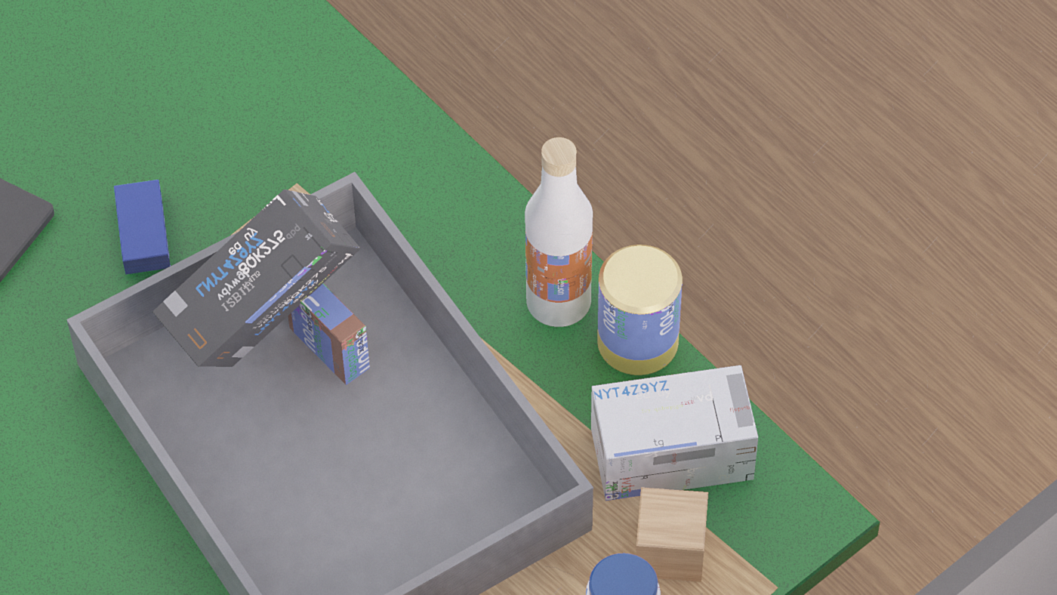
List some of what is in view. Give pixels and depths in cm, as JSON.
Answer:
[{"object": "block", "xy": [142, 226], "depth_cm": 280.5}, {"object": "bottle", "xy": [559, 240], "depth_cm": 265.3}]

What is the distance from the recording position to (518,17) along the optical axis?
403.7cm

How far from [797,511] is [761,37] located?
1.461 metres

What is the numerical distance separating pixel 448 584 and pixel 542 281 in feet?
1.015

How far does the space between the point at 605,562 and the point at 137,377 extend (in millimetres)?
518

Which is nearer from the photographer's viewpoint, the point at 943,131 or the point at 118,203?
the point at 118,203

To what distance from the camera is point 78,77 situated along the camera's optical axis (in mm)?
2934

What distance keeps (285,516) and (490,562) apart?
20.0 centimetres

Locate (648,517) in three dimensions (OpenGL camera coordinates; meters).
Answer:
(0.103, -0.190, -2.589)

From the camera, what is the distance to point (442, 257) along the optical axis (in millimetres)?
2812

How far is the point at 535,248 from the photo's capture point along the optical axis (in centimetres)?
267.8

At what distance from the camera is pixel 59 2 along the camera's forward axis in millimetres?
2986

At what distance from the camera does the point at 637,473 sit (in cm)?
263.2

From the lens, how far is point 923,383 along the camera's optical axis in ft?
12.177

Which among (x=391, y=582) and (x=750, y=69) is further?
(x=750, y=69)

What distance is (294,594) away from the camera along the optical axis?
2612 mm

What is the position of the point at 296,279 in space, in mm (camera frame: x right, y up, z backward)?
(-202, 15, -2615)

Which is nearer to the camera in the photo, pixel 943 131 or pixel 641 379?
pixel 641 379
